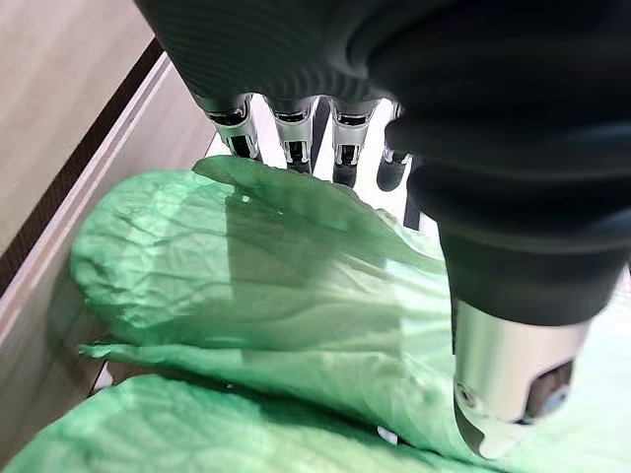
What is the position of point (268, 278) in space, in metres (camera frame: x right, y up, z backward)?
(-0.020, -0.009, -0.121)

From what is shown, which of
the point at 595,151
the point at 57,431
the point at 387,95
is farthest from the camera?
the point at 57,431

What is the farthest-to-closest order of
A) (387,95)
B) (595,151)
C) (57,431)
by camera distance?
1. (57,431)
2. (387,95)
3. (595,151)

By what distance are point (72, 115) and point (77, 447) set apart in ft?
0.321

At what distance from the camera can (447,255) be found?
6.4 centimetres

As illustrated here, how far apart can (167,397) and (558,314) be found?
0.383ft

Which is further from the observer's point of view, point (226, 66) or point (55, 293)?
point (55, 293)

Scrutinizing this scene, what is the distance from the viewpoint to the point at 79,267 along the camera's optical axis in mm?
105

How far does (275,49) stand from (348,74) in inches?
0.66

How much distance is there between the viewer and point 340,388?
0.362 feet

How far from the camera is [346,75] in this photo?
0.073m

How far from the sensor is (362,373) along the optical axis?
112mm

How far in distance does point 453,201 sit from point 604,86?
0.023 m

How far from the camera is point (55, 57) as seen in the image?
0.083 metres

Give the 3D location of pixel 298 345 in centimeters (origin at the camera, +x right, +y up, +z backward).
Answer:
(-0.8, -3.3, -11.5)

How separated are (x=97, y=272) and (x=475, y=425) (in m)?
0.121

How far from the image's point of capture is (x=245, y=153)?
13.5 centimetres

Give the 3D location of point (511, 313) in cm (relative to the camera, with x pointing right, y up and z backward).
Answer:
(3.3, -1.0, -5.3)

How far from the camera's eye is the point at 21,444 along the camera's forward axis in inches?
3.93

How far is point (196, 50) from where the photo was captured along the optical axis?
0.240ft

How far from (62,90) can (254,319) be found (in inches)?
3.55

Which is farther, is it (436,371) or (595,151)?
(436,371)

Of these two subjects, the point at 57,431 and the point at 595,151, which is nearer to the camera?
the point at 595,151
